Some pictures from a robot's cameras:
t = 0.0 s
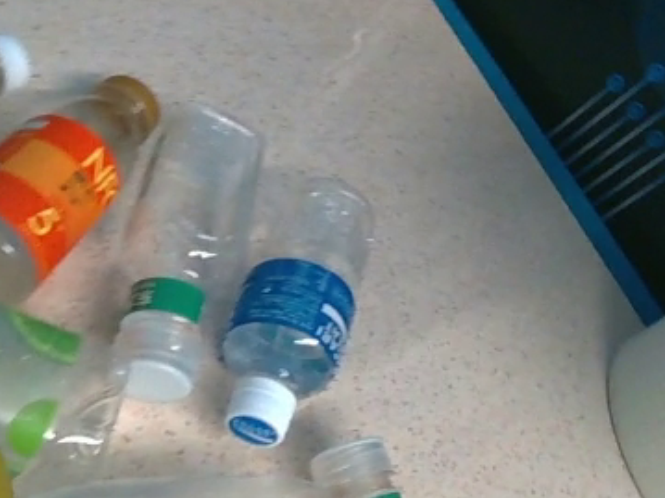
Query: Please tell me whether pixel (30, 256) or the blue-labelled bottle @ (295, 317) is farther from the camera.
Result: the blue-labelled bottle @ (295, 317)
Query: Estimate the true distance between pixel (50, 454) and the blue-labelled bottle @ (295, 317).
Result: I get 0.129 meters.
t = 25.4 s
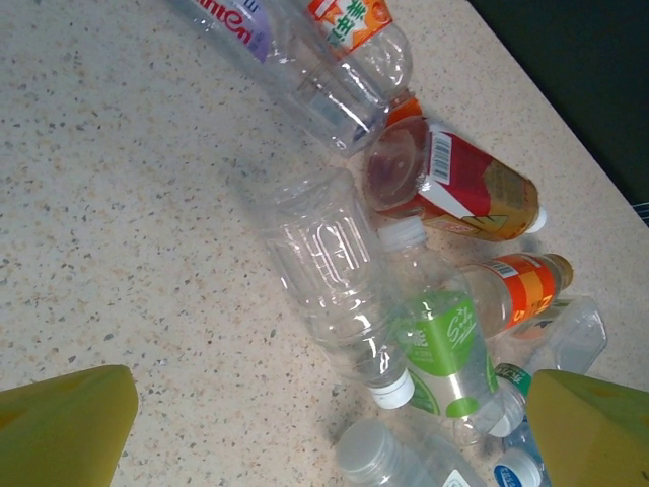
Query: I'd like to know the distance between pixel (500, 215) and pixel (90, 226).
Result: The distance is about 0.280 meters.
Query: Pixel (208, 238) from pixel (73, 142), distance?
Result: They're about 0.087 meters apart.
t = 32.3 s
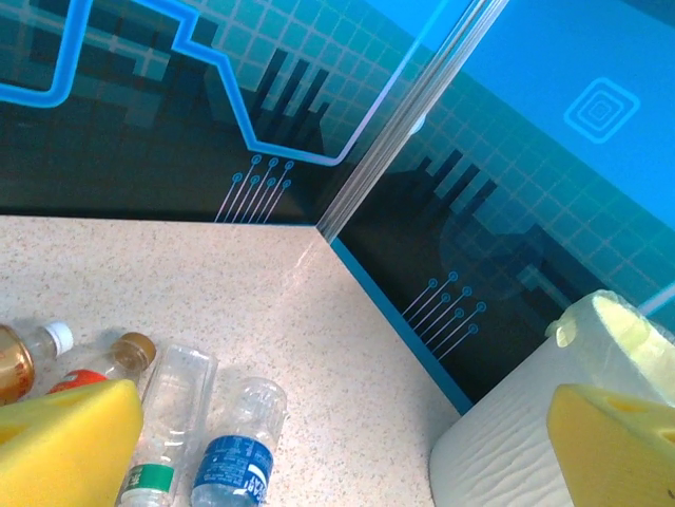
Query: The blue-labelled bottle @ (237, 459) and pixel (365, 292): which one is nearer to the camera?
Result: The blue-labelled bottle @ (237, 459), it seems.
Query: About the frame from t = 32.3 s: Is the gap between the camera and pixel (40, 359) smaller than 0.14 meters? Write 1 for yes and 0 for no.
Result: 0
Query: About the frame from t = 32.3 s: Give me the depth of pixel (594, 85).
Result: About 0.600 meters from the camera.
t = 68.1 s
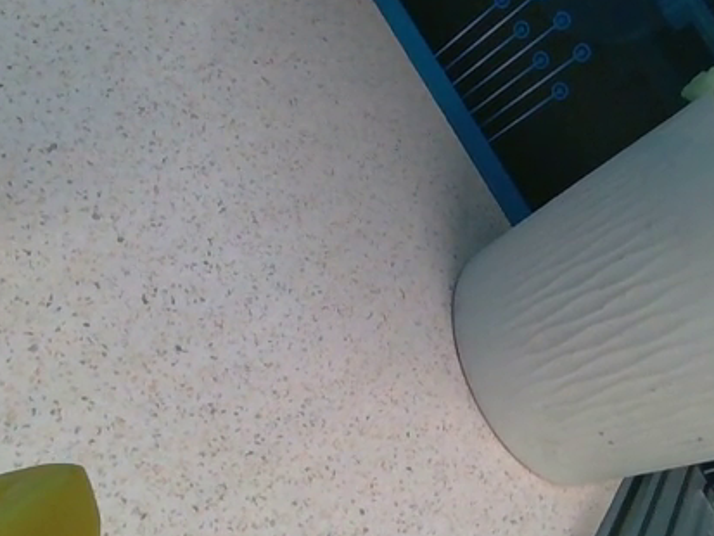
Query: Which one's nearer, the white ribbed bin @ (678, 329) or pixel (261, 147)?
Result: The white ribbed bin @ (678, 329), it seems.
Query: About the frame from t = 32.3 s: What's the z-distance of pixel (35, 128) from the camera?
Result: It's roughly 0.436 meters from the lens.
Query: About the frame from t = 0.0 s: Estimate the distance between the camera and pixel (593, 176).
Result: Estimated at 0.775 meters.
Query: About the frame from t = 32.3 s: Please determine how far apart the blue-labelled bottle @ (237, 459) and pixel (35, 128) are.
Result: ~0.402 meters
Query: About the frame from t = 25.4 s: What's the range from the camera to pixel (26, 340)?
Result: 0.188 meters.
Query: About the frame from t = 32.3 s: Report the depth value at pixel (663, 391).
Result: It's 0.528 meters away.
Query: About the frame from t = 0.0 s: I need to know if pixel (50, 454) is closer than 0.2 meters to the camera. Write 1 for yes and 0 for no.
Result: 0
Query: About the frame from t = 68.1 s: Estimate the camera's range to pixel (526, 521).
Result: Its depth is about 0.487 meters.
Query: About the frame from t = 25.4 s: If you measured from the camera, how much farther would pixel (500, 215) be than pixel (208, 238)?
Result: Estimated 0.065 meters.
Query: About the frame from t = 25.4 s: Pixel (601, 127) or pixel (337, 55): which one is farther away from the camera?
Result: Pixel (601, 127) is more distant.
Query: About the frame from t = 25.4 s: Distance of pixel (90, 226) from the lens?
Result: It's about 0.208 meters away.
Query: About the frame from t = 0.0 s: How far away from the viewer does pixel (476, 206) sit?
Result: Looks like 0.628 meters.
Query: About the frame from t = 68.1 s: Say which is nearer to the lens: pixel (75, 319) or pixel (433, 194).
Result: The nearer one is pixel (75, 319).
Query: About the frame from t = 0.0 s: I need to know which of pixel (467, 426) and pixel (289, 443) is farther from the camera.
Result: Pixel (467, 426) is deeper.
